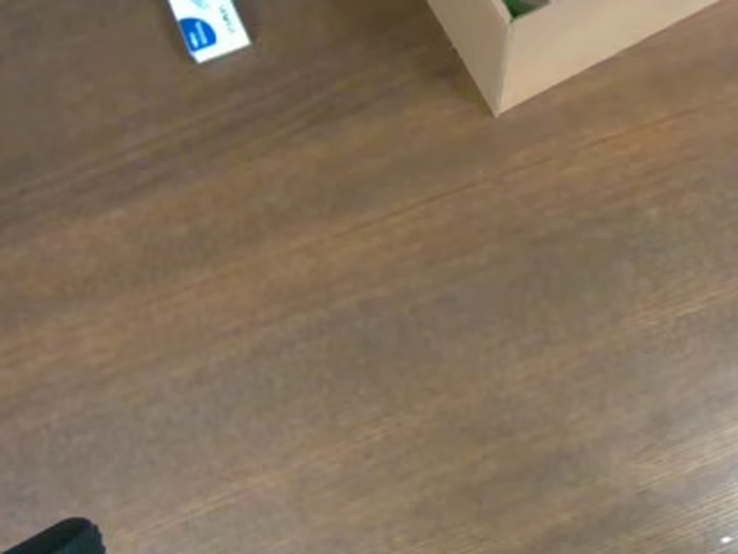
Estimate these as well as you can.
The real-world distance between point (672, 240) and point (47, 424) is approximately 0.34 m.
The z-distance from the camera to point (426, 414) is 0.38 m.
Measured from the camera, point (414, 125) is 0.41 m away.
The distance from the camera to point (672, 240) is 0.38 m.
The distance from point (723, 444) to point (414, 125) is 0.24 m.
Checking point (194, 35) against point (723, 444), the farther from the camera turns out to be point (194, 35).
